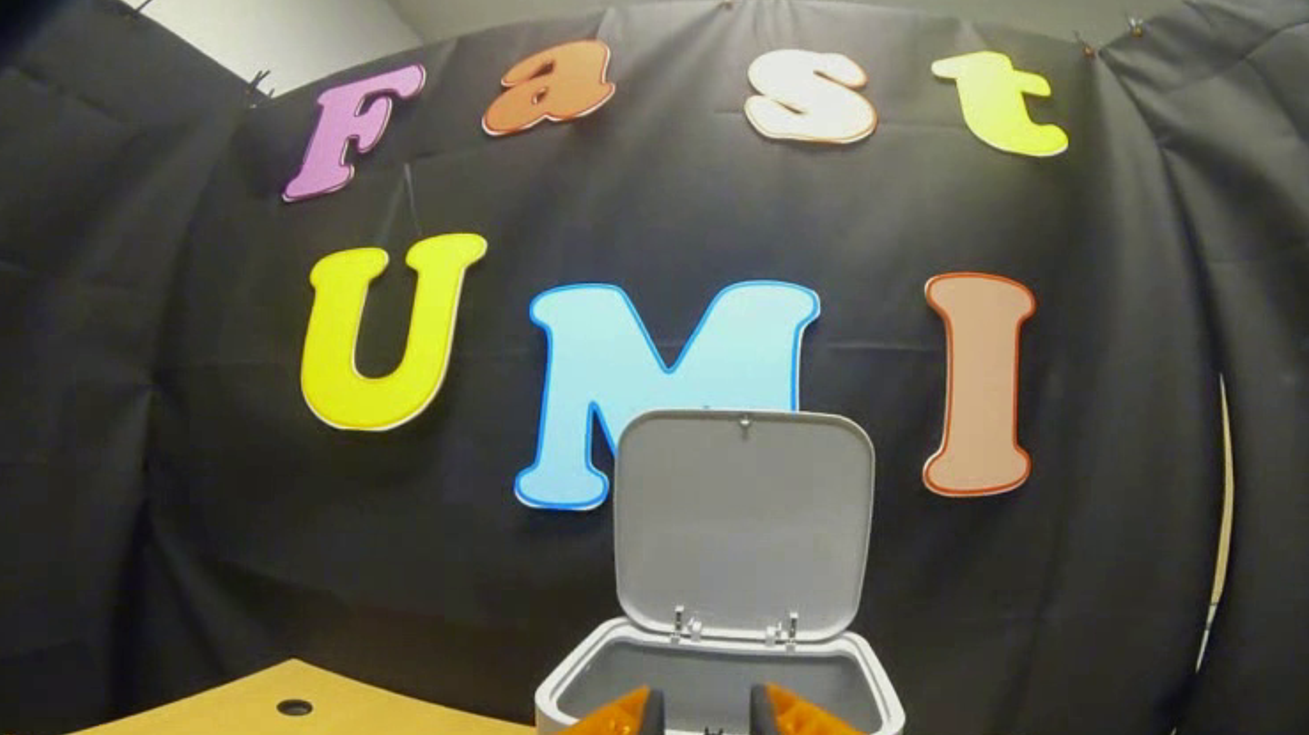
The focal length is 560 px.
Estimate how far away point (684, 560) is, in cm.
43.5
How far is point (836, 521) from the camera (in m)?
0.41
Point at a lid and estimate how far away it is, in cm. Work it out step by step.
Pixel: (743, 484)
Edge pixels: (613, 523), (868, 527)
Apparent span = √((868 - 613)² + (527 - 523)²) = 255 px
True span ≈ 19.7 cm
Depth = focal length × true span / apparent span = 560 × 19.7 / 255 = 43.3 cm
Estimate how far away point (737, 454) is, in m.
0.41
